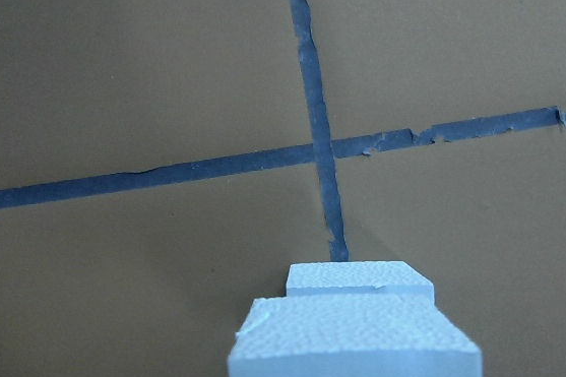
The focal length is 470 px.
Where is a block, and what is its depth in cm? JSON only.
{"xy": [361, 356], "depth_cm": 12.5}
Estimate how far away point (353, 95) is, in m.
0.257
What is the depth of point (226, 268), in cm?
25.5
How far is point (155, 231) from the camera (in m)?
0.255
